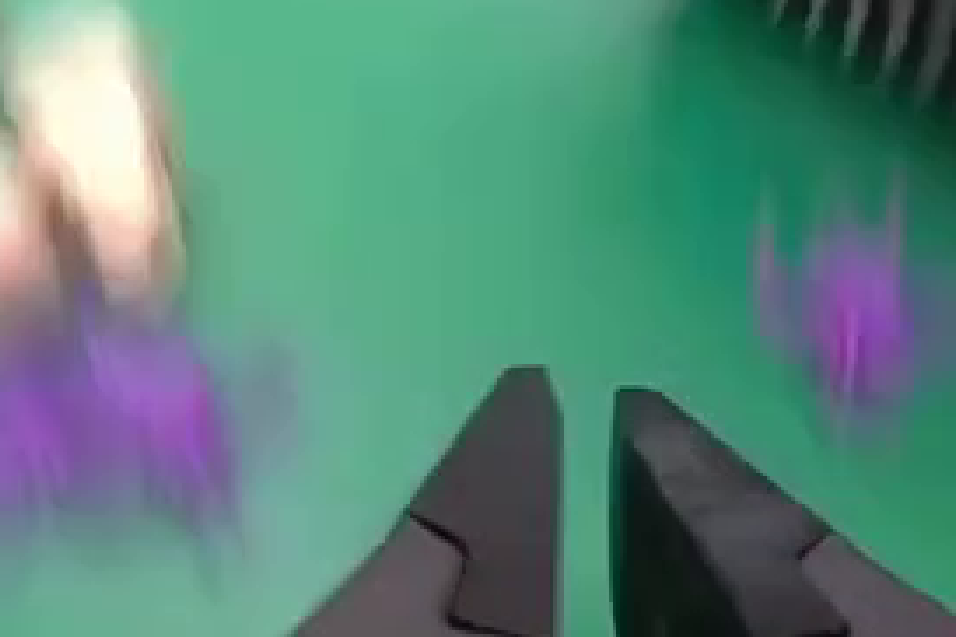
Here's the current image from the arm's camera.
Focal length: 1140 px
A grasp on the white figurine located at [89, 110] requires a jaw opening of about 2.0 cm.
